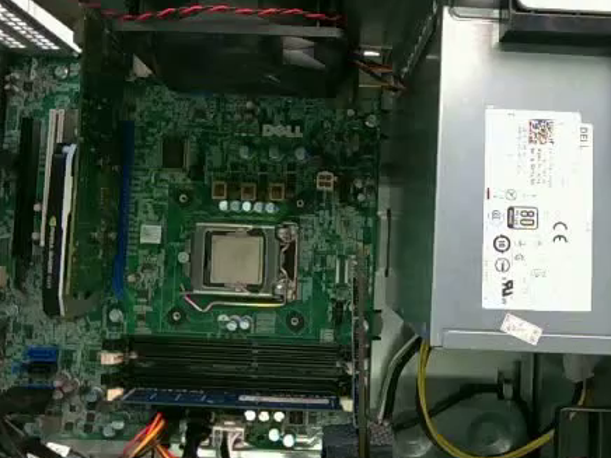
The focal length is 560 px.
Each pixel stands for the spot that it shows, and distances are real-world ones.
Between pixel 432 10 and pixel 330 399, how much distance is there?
225 mm

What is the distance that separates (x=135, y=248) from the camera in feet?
1.17

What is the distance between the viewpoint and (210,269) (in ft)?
1.15

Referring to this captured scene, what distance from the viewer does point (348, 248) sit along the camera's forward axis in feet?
1.17

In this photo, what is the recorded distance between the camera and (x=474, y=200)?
21.3 centimetres

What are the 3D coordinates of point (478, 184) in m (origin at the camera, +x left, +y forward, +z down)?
(-0.067, 0.213, -0.017)

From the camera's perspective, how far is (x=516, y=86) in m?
0.21

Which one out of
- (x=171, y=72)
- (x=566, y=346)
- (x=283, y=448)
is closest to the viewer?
(x=566, y=346)

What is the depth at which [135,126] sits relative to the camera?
36.0 centimetres

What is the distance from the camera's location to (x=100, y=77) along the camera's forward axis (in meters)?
0.31

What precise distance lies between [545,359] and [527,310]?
0.15 meters

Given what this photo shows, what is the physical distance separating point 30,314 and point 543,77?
1.061ft

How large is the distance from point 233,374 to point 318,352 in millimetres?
55

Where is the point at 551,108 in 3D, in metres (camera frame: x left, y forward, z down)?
(-0.096, 0.213, -0.047)

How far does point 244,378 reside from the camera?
0.35 meters

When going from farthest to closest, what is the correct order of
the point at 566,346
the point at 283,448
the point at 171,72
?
the point at 283,448 → the point at 171,72 → the point at 566,346

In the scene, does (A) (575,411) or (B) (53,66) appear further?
(B) (53,66)

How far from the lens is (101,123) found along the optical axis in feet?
1.03

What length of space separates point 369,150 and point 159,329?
0.575 ft

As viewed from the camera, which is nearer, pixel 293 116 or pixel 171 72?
pixel 171 72

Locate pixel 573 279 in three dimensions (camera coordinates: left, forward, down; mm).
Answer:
(-103, 211, 19)

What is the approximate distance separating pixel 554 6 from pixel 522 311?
4.55 inches
